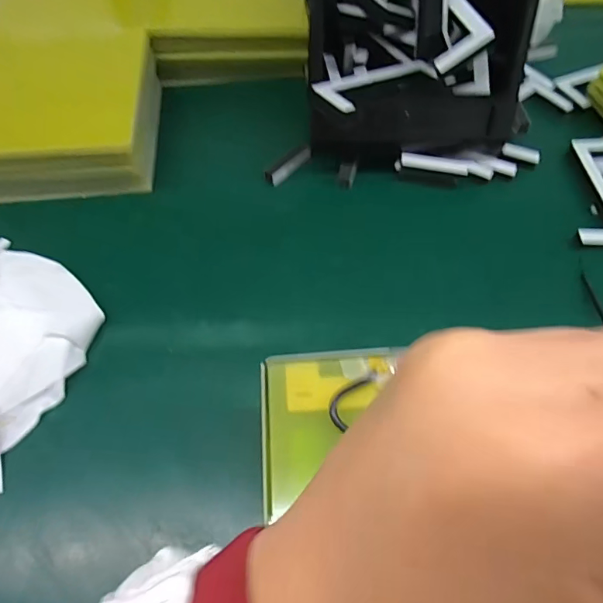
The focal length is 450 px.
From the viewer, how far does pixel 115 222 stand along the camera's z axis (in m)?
0.353

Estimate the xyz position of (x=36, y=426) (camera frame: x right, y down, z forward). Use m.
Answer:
(-0.156, 0.074, 0.263)

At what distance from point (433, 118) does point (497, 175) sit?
2.84 inches

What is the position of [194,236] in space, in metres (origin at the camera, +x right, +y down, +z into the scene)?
(-0.089, -0.054, 0.373)

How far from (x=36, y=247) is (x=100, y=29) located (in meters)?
0.218

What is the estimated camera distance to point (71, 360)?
10.96 inches

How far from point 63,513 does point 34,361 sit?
89mm

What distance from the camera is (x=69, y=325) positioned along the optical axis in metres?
0.283

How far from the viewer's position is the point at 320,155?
1.163 feet

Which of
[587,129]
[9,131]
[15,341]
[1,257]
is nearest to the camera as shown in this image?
[15,341]

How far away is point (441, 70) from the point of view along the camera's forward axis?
31.7cm

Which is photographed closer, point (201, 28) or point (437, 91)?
point (437, 91)

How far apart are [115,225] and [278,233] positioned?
0.136m

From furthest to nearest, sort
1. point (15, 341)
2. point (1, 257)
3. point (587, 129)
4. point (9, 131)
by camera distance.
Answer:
point (587, 129)
point (9, 131)
point (1, 257)
point (15, 341)

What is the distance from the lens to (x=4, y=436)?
257 mm

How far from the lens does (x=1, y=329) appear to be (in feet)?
0.902

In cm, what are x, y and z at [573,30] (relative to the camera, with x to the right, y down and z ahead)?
(32.5, -32.3, 53.4)

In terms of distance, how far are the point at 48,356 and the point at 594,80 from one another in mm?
493

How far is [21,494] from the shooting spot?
247 millimetres

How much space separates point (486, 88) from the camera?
337 millimetres

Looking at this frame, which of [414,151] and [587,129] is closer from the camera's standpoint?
[414,151]

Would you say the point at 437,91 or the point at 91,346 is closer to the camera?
the point at 91,346

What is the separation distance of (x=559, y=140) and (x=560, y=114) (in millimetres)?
36
